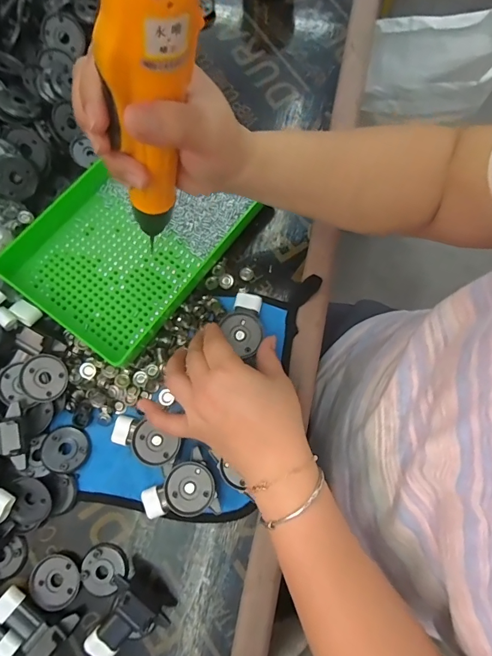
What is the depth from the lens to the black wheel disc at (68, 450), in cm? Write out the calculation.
Edges: (40, 450), (90, 450)
Actual span across the line of sight ≈ 4.6 cm
Span in pixels = 90 - 40 = 50 px
Focal length ≈ 390 px
Distance from the camera = focal length · actual span / span in pixels = 390 · 4.6 / 50 = 35.9 cm
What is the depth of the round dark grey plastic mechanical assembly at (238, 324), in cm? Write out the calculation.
Edges: (244, 292), (244, 362)
Actual span across the line of sight ≈ 6.7 cm
Span in pixels = 362 - 292 = 70 px
Distance from the camera = focal length · actual span / span in pixels = 390 · 6.7 / 70 = 37.3 cm
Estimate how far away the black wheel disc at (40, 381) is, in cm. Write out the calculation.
Edges: (19, 378), (68, 378)
Actual span across the line of sight ≈ 4.5 cm
Span in pixels = 68 - 19 = 49 px
Distance from the camera = focal length · actual span / span in pixels = 390 · 4.5 / 49 = 35.8 cm
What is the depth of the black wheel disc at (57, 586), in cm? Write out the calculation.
Edges: (54, 554), (54, 611)
Actual span across the line of sight ≈ 5.1 cm
Span in pixels = 611 - 554 = 57 px
Distance from the camera = focal length · actual span / span in pixels = 390 · 5.1 / 57 = 34.9 cm
